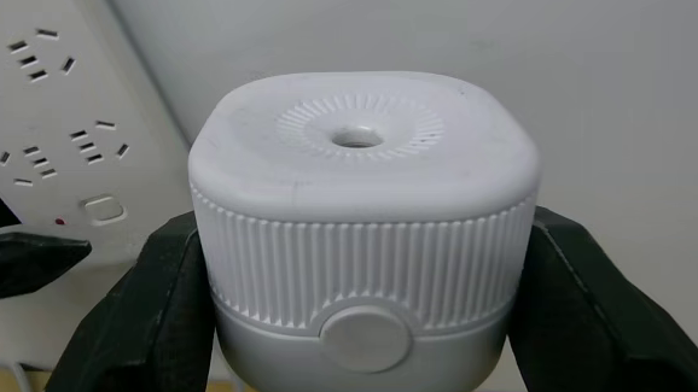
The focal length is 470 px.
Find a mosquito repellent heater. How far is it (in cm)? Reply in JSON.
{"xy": [362, 227], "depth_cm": 6.2}
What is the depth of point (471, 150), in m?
0.070
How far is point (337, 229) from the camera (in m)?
0.063
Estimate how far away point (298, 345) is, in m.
0.071
